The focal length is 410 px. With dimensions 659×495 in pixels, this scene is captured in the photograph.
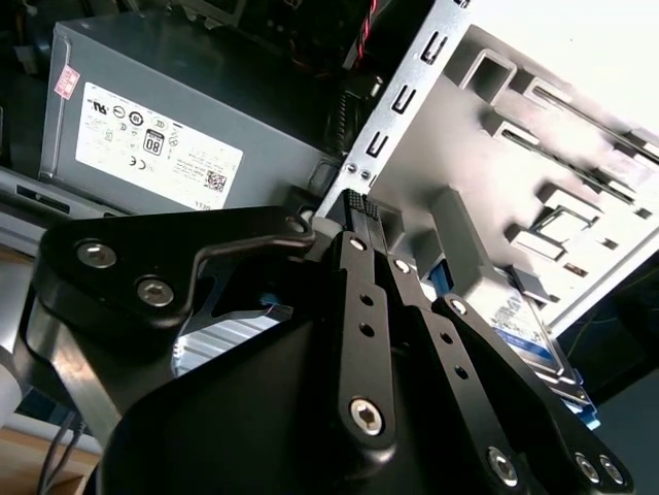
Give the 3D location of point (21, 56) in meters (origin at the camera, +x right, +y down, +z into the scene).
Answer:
(-0.235, -0.145, 0.308)

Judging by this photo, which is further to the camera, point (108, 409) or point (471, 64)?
point (471, 64)

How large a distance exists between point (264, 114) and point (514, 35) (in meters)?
0.223

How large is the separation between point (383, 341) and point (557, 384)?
0.278 meters

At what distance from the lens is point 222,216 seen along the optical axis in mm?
103

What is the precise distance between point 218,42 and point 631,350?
1.885 metres

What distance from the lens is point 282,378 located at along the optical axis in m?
0.074

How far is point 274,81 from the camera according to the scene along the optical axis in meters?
0.252

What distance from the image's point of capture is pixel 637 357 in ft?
5.209

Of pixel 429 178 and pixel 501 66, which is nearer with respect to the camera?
pixel 501 66

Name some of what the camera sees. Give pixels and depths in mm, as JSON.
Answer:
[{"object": "disk", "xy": [528, 328], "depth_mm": 342}, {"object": "fixture", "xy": [577, 156], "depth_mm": 349}]

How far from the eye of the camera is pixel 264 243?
0.103 meters

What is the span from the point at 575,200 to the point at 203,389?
385 mm

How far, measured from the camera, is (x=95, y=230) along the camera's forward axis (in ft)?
0.259

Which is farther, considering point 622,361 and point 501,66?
point 622,361

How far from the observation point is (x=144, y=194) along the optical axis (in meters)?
0.215

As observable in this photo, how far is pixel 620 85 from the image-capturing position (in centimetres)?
32.0

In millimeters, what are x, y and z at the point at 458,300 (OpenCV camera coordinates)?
(40, 17, 124)
